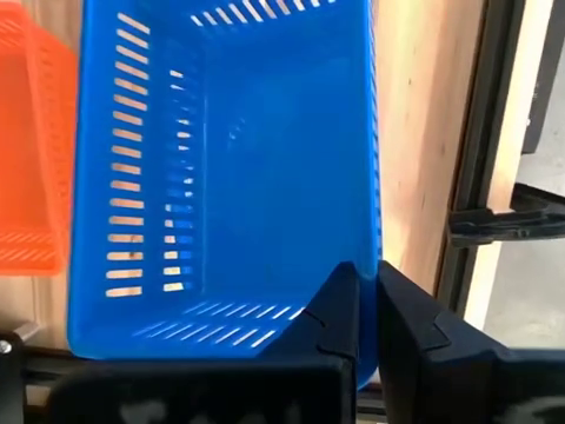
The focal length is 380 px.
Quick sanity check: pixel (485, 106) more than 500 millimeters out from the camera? Nope.
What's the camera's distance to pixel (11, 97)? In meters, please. Roughly 0.284 meters.
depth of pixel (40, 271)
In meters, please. Around 0.246 meters.
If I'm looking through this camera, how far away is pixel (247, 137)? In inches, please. About 7.2 inches.
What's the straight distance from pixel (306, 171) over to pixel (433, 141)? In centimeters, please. Around 13.1 centimeters.
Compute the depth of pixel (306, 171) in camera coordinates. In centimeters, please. Depth: 16.8 centimeters.
